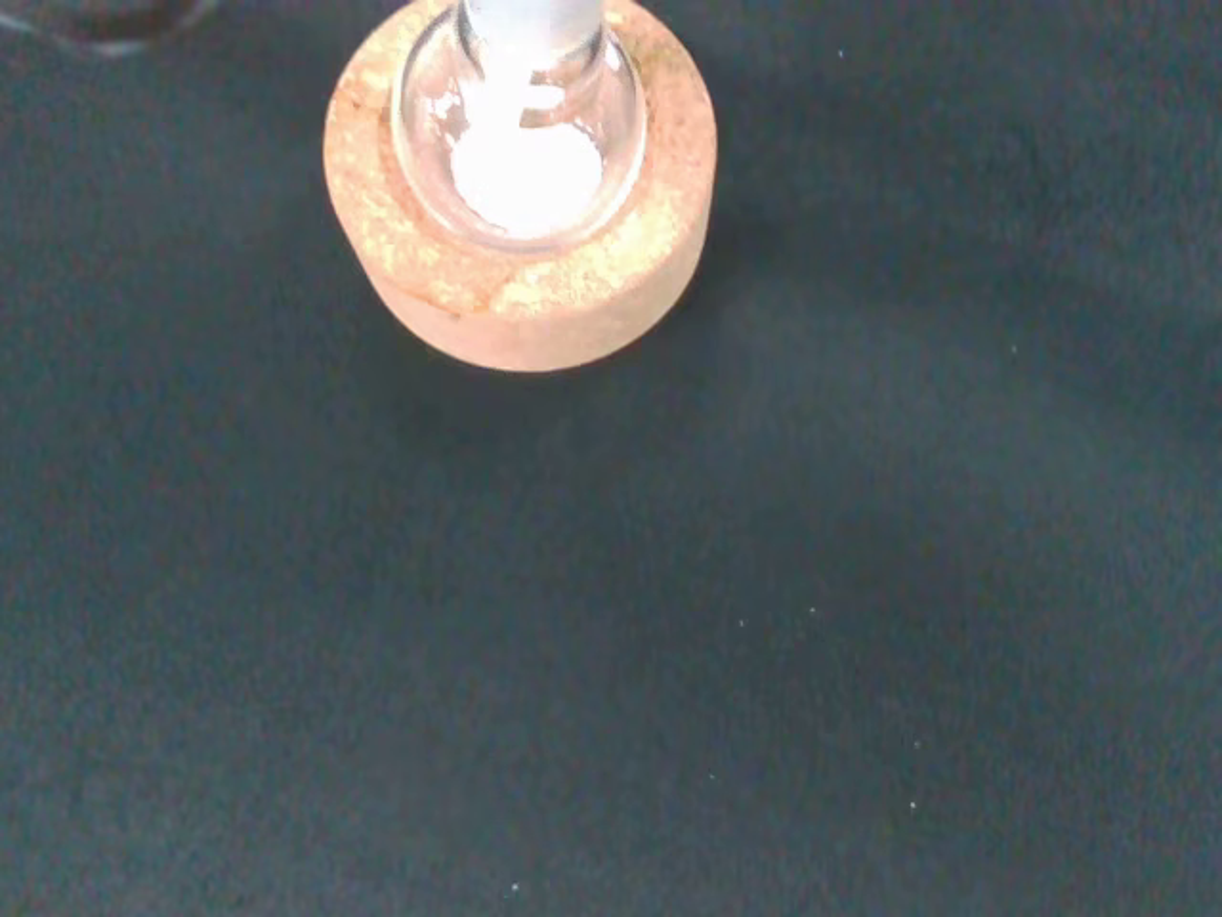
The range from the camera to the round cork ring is 227 millimetres.
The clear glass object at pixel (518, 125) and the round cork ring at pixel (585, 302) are 35 millimetres apart.
